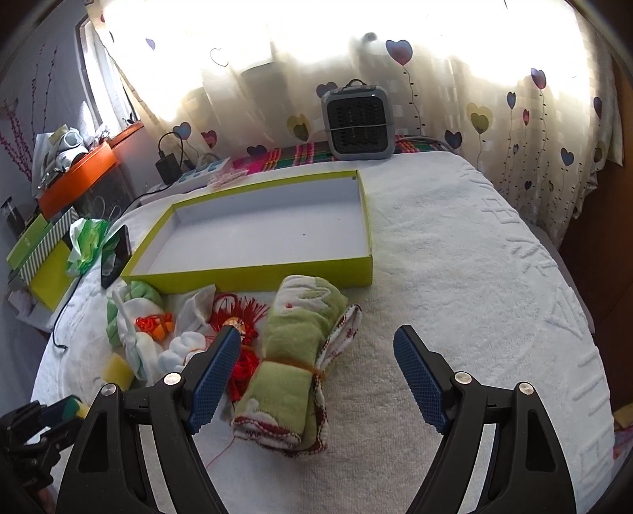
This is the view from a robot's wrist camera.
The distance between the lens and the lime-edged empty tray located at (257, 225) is 28.0 cm.
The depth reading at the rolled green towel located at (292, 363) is 11.9 cm.
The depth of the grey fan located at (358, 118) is 33.7 cm.
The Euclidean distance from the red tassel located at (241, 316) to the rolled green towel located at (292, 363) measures 8.9 cm.
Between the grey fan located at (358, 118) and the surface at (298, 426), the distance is 40.2 cm.
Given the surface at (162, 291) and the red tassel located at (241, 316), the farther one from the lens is the surface at (162, 291).
